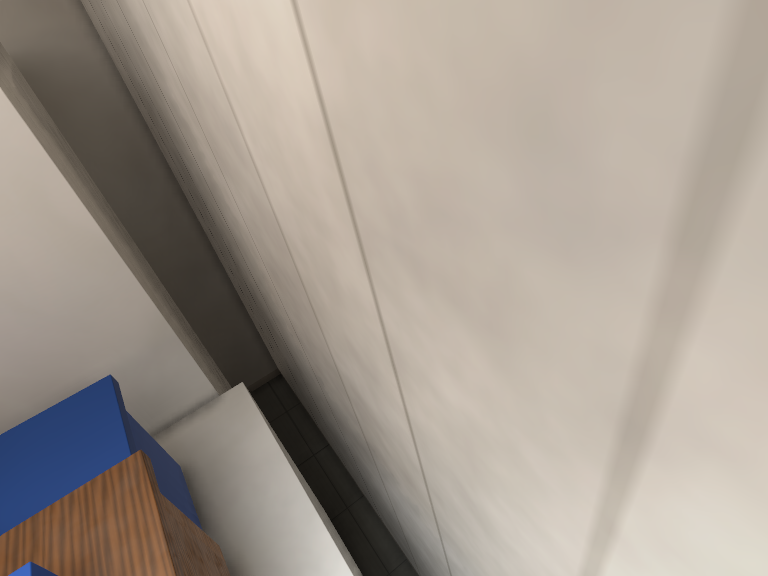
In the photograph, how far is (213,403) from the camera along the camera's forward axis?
4.174 feet

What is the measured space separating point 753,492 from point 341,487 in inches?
76.73

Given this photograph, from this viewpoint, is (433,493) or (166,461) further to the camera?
(166,461)

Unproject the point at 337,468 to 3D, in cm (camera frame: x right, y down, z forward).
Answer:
(-20.2, 78.3, 200.7)

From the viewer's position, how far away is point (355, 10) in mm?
229

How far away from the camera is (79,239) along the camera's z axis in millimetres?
908

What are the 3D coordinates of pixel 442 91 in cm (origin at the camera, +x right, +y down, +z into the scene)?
(2.6, -8.7, 20.5)

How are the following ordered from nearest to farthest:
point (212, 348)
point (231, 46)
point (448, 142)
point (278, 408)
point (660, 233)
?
point (660, 233) < point (448, 142) < point (231, 46) < point (212, 348) < point (278, 408)

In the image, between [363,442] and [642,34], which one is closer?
[642,34]

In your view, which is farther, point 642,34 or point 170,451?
point 170,451

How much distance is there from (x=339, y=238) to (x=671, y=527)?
1.060 ft

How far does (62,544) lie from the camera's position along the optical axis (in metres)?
0.640

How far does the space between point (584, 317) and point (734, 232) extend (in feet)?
0.256

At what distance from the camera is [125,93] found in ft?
4.921

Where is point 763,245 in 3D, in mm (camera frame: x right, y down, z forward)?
(103, -12, 126)

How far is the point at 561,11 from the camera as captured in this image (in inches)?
5.53

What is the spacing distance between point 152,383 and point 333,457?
43.00 inches

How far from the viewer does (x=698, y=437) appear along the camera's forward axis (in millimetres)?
182

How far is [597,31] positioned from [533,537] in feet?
1.329

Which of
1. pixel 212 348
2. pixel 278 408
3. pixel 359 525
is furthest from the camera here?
pixel 278 408

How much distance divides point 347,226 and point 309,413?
1.890 m

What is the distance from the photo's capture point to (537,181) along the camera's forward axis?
0.185 meters

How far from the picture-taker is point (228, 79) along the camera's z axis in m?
0.478
